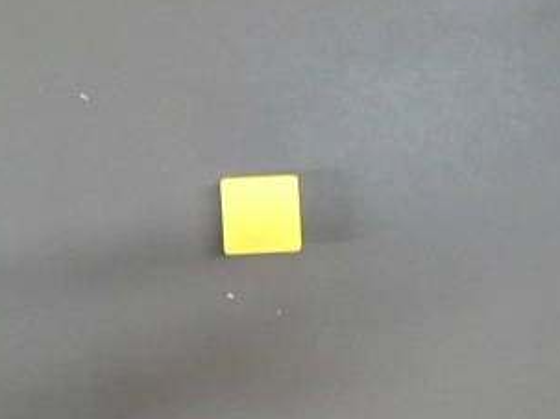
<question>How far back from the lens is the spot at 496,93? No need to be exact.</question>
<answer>roughly 495 millimetres</answer>
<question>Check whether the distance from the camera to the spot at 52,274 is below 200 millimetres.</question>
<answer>no</answer>
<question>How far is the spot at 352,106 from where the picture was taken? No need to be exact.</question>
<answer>roughly 500 millimetres</answer>
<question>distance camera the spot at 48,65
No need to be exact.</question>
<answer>roughly 508 millimetres</answer>
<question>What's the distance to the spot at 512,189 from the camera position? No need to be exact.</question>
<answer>roughly 498 millimetres</answer>
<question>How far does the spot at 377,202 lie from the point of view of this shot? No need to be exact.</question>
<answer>roughly 503 millimetres</answer>
